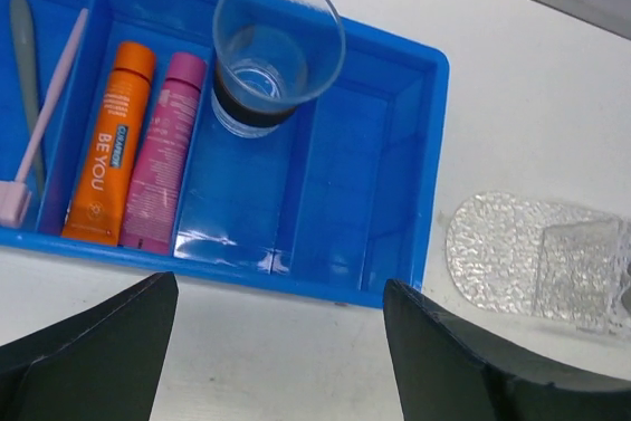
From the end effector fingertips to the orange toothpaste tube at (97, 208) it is 8.4in.
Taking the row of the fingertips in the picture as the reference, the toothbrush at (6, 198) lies above it.
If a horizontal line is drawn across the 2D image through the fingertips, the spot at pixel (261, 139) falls above it.
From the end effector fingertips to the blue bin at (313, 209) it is 9.3in.
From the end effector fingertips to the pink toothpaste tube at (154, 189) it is 8.1in.
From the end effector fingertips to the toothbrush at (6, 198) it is 8.1in.
